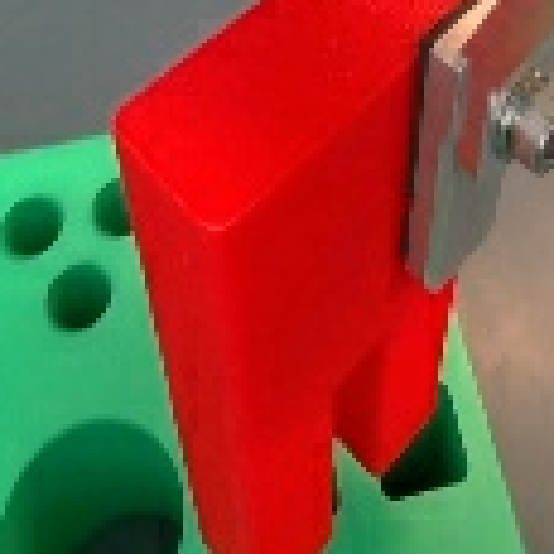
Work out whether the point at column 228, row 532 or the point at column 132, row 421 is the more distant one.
the point at column 132, row 421
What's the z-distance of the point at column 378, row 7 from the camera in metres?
0.13 m
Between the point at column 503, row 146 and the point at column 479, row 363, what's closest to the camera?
the point at column 503, row 146
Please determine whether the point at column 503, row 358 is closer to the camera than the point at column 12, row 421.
no
